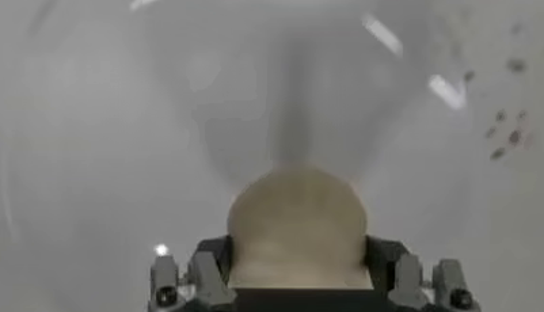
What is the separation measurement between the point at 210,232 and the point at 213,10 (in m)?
0.153

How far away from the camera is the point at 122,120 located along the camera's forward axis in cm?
30.0

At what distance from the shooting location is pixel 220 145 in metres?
0.309

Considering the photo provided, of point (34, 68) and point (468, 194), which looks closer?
point (34, 68)

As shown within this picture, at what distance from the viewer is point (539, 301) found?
342 mm

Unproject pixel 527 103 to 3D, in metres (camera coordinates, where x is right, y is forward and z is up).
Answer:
(0.197, 0.337, 0.040)

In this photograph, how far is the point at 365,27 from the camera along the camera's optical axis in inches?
12.45

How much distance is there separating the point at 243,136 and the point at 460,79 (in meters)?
0.165

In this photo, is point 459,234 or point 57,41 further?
point 459,234

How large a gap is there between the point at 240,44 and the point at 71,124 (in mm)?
126

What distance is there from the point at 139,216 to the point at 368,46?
0.200 metres

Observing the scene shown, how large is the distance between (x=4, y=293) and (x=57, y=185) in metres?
0.083

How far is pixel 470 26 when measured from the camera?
0.331 m

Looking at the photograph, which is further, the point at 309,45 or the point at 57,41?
the point at 309,45

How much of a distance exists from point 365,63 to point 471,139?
0.098m

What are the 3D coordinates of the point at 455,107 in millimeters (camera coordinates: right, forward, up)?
(133, 319, 35)

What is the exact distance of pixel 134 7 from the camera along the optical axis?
295 millimetres

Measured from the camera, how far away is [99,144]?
29.8cm

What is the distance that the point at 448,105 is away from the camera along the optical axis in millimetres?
319

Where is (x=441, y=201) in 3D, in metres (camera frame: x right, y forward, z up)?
(0.124, 0.323, -0.033)

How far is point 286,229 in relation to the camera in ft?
0.722
